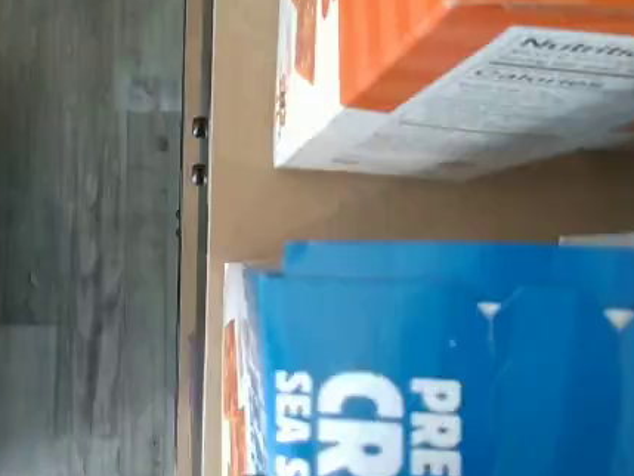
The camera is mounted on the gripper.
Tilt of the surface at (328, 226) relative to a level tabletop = 0 degrees
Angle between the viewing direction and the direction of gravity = 9 degrees
